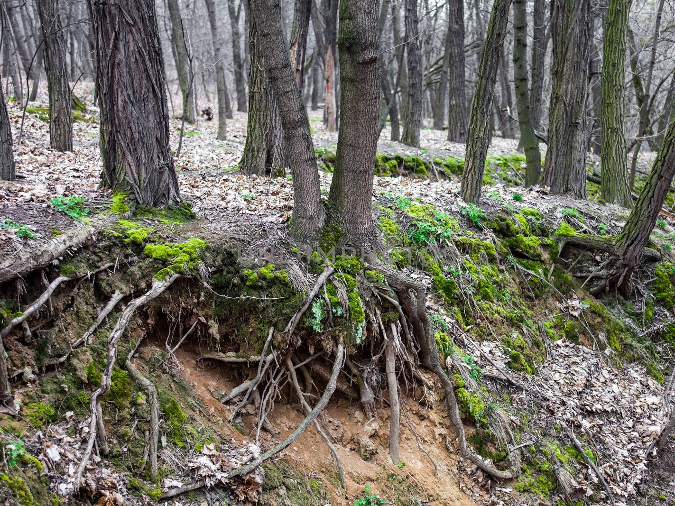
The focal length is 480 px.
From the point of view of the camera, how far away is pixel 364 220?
211 inches

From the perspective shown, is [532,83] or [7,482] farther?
[532,83]

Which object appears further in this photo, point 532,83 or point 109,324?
point 532,83

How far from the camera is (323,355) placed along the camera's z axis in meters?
4.86

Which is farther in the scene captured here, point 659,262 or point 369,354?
point 659,262

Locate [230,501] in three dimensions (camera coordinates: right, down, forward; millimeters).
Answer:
(-827, 1916, 3698)

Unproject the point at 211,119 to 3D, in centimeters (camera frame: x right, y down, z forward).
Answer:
(-456, -486, 1741)

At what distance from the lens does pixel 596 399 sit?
5.99 m

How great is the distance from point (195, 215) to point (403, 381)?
2.99m

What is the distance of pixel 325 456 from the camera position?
447 cm

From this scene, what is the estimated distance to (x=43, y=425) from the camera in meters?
3.39

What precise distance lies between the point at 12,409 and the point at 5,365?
313mm

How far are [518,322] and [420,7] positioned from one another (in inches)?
757

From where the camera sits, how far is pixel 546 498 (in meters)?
4.89

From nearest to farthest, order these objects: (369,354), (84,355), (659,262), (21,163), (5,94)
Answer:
(84,355)
(369,354)
(21,163)
(659,262)
(5,94)

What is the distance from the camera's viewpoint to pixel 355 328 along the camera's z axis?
4.65m

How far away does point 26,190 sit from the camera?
4.93 meters

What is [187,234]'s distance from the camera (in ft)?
16.1

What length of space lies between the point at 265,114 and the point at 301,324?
421cm

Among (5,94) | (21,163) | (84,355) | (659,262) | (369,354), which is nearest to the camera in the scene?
(84,355)

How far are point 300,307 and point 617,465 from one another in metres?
4.12

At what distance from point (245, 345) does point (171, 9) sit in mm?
12509

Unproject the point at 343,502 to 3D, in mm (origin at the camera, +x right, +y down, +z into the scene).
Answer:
(55, 2189, 4183)
